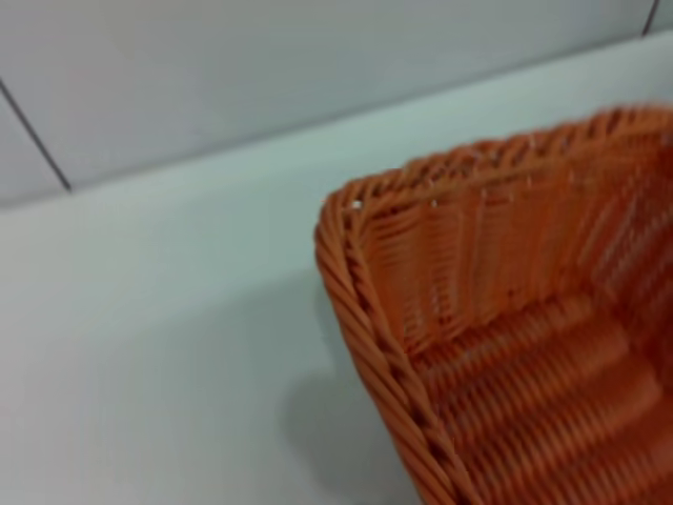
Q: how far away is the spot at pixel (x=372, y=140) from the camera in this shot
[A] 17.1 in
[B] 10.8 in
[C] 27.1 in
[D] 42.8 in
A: A
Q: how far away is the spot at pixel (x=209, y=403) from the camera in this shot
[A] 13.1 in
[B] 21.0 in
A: A
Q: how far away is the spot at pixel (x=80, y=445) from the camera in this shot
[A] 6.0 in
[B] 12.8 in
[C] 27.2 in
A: B
